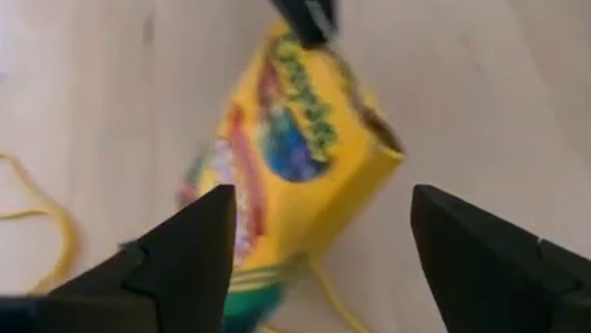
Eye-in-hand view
how far forward must the claw go to be level with the yellow-and-green cardboard crayon box @ 306,152
I need it in cm.
-> 1.0 centimeters
The yellow-and-green cardboard crayon box @ 306,152, left or right of the fingertips, and how much? I need it in cm.
-> left 0.6 centimeters
Up or down from the gripper's aim in the wrist cam: how far to the yellow-and-green cardboard crayon box @ 306,152? I need it in cm.
-> up 1.0 centimeters
